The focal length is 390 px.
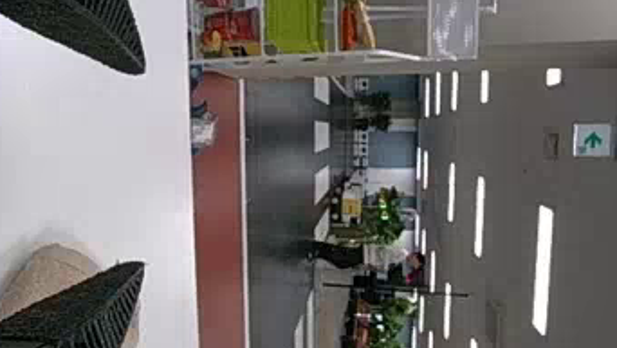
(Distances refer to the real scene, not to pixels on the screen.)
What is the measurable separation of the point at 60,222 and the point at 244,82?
298.3 cm

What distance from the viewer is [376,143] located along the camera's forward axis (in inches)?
429.06

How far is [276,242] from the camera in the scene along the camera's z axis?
4246 mm

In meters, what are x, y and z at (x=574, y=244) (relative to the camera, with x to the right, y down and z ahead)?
(2.232, 0.591, 3.322)

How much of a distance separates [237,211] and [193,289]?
250.0 cm

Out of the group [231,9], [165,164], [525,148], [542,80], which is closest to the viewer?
[165,164]

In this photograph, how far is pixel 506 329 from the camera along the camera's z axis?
16.281 feet

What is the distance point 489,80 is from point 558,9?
4.249 metres

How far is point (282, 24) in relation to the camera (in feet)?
4.732

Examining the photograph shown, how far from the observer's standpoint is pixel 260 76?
277.2 centimetres

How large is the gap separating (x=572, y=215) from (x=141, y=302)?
12.518 ft

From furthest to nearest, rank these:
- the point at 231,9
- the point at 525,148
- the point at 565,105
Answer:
the point at 525,148 > the point at 565,105 > the point at 231,9

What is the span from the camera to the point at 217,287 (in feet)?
8.832

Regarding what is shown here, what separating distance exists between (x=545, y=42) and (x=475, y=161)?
5.019 meters

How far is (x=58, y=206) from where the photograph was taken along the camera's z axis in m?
0.321

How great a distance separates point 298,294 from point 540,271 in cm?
295.2

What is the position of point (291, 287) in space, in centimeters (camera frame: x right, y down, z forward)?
(-22.3, 144.9, 499.7)

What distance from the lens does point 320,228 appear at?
7365 mm

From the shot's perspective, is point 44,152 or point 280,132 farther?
point 280,132

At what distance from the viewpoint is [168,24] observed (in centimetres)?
48.4

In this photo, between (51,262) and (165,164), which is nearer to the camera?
(51,262)

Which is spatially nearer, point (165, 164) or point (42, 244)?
point (42, 244)

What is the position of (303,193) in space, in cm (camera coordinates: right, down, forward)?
(-7.1, 29.1, 577.1)
